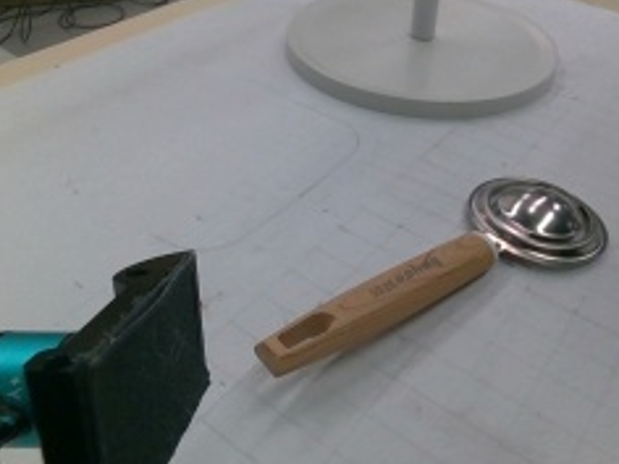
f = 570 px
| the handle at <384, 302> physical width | 2 centimeters |
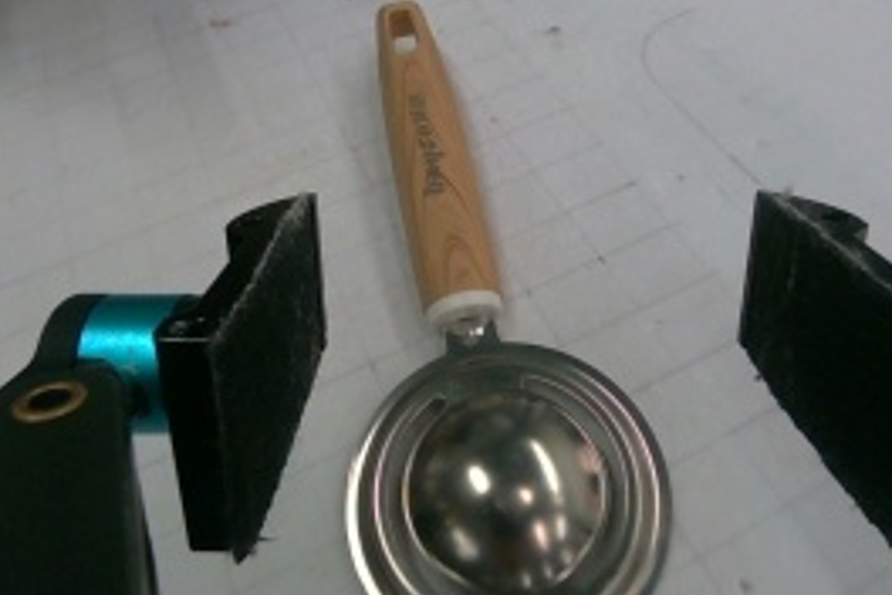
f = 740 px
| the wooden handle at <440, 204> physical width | 2 centimeters |
